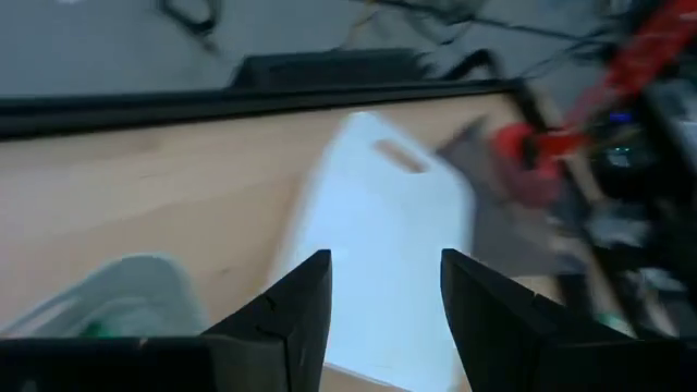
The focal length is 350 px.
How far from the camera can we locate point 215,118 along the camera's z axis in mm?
304

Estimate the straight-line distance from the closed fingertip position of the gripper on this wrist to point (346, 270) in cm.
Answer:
14.6

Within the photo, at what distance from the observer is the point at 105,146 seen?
0.820 feet

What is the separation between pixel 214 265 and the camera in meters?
0.26

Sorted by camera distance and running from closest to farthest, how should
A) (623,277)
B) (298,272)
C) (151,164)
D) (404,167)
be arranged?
(298,272)
(151,164)
(404,167)
(623,277)

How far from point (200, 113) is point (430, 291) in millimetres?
234

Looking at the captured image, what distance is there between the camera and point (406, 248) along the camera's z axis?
28.9cm

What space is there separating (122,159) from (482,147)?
420 mm

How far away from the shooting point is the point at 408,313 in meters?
0.26

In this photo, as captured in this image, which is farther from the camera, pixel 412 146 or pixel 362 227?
pixel 412 146

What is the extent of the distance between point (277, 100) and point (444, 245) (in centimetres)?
20.1

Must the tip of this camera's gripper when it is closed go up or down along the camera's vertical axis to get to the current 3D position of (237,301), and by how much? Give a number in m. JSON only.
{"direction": "down", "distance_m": 0.057}

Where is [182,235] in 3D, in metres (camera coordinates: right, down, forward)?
(-0.124, 0.026, 0.258)

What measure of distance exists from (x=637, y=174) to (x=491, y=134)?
505mm

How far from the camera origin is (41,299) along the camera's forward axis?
0.20 m

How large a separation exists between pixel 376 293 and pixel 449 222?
0.11 metres

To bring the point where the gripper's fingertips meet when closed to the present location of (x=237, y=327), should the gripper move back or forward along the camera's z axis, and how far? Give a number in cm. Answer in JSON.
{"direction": "back", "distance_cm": 4.8}

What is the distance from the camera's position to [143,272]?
23.5 cm

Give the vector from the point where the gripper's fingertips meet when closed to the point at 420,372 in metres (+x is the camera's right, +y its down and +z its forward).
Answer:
(0.037, 0.099, 0.130)

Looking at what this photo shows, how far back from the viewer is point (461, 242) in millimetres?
322

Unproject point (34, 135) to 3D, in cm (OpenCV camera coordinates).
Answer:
(-20.8, -4.2, 22.9)

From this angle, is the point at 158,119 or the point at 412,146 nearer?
the point at 158,119

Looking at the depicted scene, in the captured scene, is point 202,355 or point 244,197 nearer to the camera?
point 202,355

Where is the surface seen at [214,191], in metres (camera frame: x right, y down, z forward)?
(-0.110, -0.007, 0.283)

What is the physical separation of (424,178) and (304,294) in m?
0.28

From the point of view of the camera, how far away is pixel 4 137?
0.721 feet

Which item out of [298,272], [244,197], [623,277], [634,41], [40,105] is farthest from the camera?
[623,277]
